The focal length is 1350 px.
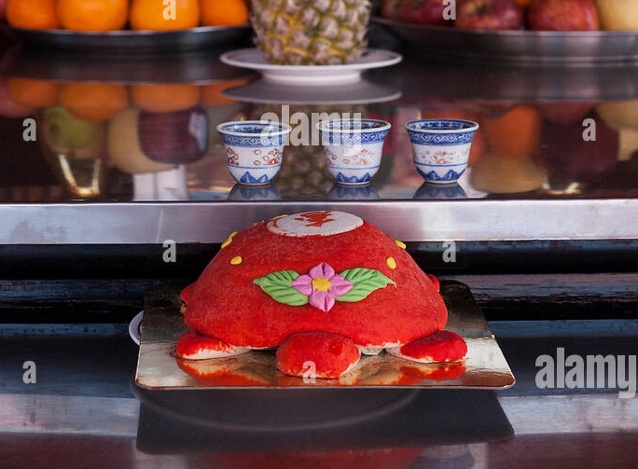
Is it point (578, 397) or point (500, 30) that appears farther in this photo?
point (500, 30)

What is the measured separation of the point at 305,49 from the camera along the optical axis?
1.90 m

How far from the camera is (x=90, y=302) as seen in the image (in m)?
1.37

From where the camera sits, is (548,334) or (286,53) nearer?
(548,334)

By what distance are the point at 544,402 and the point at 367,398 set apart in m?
0.16

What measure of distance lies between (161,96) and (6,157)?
47 cm

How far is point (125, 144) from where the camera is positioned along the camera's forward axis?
150 centimetres

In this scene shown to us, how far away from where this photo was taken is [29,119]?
1.65 meters

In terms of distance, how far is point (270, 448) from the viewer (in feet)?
3.73

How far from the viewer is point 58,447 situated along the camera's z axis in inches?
45.4

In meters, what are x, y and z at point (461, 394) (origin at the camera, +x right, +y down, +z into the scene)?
(0.13, 0.15, 1.25)

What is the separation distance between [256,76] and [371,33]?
532mm

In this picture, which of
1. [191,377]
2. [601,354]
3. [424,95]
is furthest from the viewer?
[424,95]

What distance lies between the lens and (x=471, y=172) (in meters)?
1.35

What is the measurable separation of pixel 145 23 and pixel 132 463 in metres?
1.24

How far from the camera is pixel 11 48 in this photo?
2.38 metres

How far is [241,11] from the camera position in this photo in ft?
7.48

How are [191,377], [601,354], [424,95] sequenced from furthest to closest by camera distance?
[424,95], [601,354], [191,377]

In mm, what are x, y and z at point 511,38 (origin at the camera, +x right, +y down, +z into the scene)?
(295, -300, 2049)

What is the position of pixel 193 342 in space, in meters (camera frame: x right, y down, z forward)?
(-0.11, 0.09, 1.15)

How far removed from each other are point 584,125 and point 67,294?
2.12 ft

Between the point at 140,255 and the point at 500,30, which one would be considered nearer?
the point at 140,255

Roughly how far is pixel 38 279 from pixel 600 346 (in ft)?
1.86
